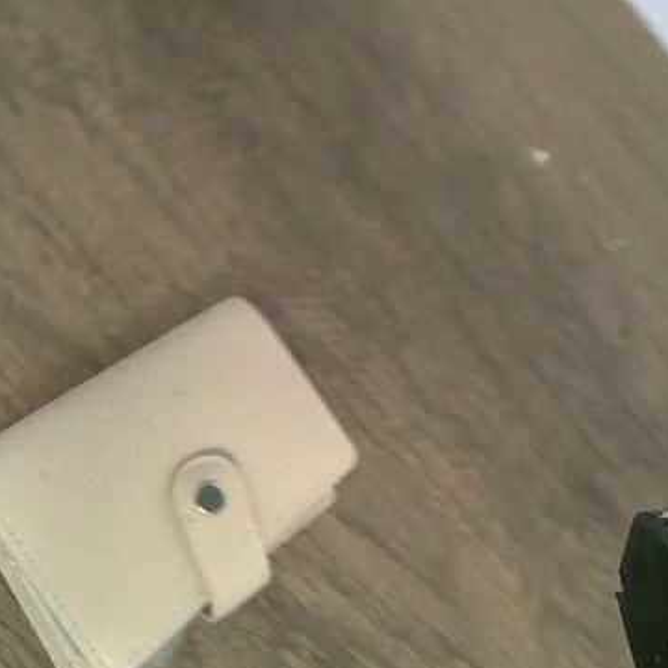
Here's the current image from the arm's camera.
Along the tool axis, the card holder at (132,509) sits beyond the tool tip by 9 centimetres.
